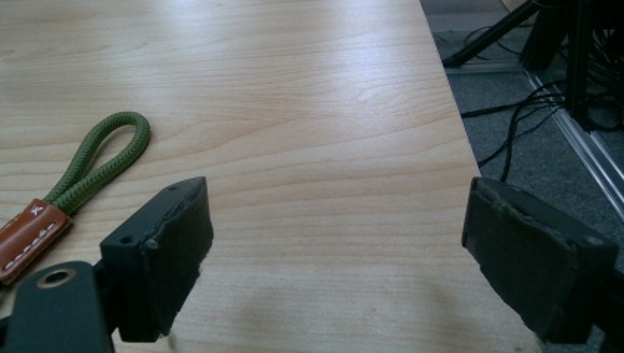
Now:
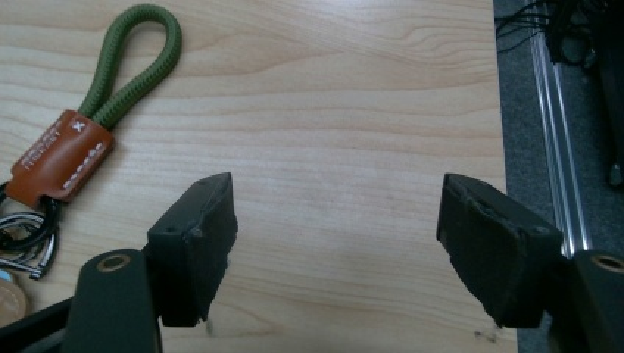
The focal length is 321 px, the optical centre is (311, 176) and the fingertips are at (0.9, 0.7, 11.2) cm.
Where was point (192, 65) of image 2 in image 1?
[156, 152]
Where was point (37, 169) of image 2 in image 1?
out of view
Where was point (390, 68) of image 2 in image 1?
[342, 124]
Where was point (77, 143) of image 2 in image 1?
[30, 225]
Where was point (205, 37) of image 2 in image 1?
[171, 130]
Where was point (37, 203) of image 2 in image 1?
out of view
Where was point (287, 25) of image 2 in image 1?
[244, 109]
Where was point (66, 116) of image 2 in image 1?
[30, 205]
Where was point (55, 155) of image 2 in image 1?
[7, 240]
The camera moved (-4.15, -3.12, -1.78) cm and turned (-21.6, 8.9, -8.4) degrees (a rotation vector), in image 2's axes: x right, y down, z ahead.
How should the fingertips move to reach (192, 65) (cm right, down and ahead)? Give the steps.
Match in image 1: (156, 152)
Lens distortion: small
With the camera's turn undone = (156, 152) rotated by (21.6, -8.9, 8.4) degrees = (79, -23)
Disparity in x = 79 - 192 = -113 px
Pixels from centre = 79 - 311 = -232 px
Depth = (focal length * move right - pixels from centre * move ahead) / disparity = (321 * (-4.15) - (-232) * (-1.78)) / (-113) = (-1332.15 - 412.96) / (-113) = -1745.11 / (-113) = 15.4 cm
Right of the camera = (x - centre x) * depth / focal length = (192 - 311) * 15.4 / 321 = -5.7 cm
Down from the camera = (y - centre y) * depth / focal length = (65 - 176) * 15.4 / 321 = -5.3 cm
From the fingertips = (right, down, depth) - fingertips = (-5.7, -5.3, 15.4) - (0.9, 0.7, 11.2) = (-6.6, -6.0, 4.2) cm
Between the fingers? no
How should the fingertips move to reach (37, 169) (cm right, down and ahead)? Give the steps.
Match in image 1: out of view, so can't triangulate
Depth by eye ≈ 12.1 cm
Right of the camera = (x - centre x) * depth / focal length = (37 - 311) * 12.1 / 321 = -10.3 cm
Down from the camera = (y - centre y) * depth / focal length = (169 - 176) * 12.1 / 321 = -0.3 cm
From the fingertips = (right, down, depth) - fingertips = (-10.3, -0.3, 12.1) - (0.9, 0.7, 11.2) = (-11.2, -1.0, 0.9) cm
Between the fingers? no
